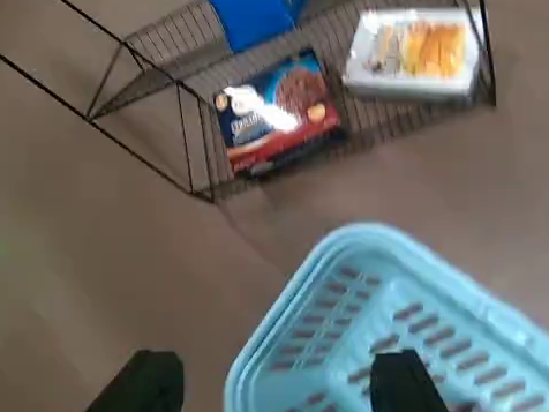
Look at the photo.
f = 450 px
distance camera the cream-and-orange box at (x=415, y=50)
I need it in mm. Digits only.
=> 525
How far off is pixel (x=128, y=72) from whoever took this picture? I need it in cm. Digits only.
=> 81.9
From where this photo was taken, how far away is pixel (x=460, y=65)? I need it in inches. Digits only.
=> 19.4
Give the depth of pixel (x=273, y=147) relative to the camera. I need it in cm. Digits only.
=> 57.2
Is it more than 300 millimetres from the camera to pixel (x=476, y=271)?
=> Yes.
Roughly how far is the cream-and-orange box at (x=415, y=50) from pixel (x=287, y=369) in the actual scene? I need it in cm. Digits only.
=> 39.3
